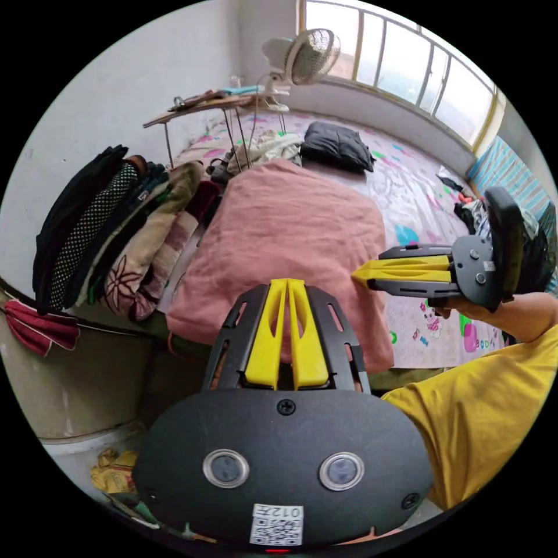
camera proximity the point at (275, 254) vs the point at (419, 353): the point at (275, 254)
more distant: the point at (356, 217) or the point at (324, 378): the point at (356, 217)
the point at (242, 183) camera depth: 9.5 in
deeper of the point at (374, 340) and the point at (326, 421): the point at (374, 340)
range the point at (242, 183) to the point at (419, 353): 22.8 in
